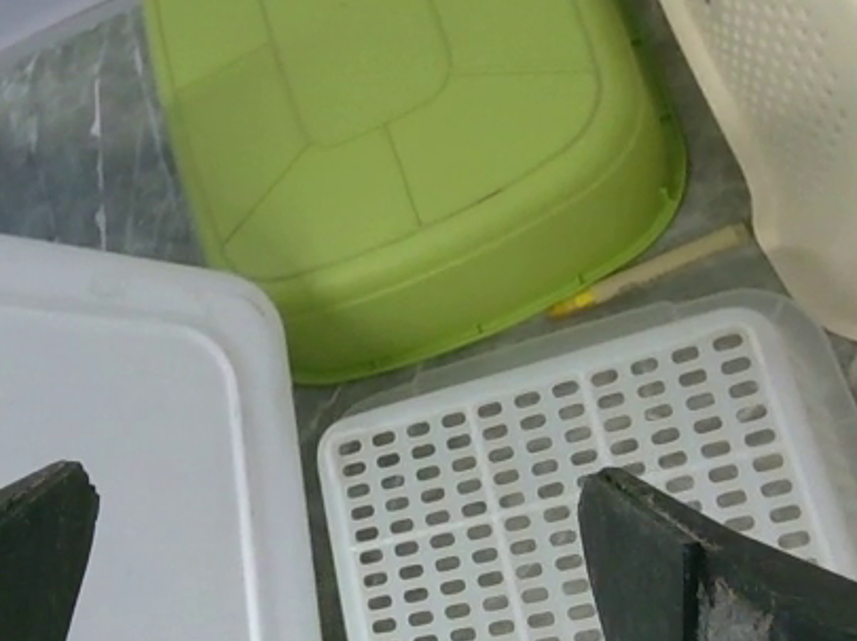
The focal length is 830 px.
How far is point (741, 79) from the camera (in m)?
0.368
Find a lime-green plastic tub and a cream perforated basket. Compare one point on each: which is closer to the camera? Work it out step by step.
Lime-green plastic tub: pixel (424, 134), depth ≈ 41.1 cm
Cream perforated basket: pixel (847, 15), depth ≈ 24.9 cm
Compare the depths: 24.9 < 41.1
Answer: cream perforated basket
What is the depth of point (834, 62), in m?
0.271
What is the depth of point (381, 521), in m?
0.350
